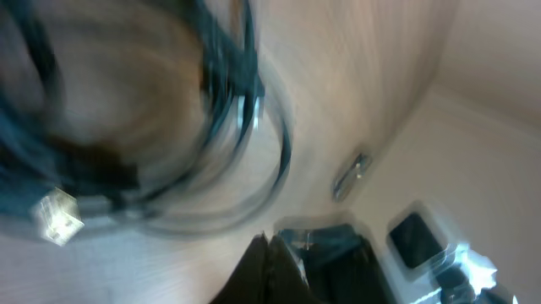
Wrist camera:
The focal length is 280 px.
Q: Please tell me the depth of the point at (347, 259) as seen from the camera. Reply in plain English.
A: It's about 0.238m away.
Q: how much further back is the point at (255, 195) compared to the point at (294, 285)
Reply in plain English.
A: Looks like 0.238m.
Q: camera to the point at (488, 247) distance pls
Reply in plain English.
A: 0.807m from the camera.
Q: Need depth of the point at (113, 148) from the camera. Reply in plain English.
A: Roughly 0.134m.
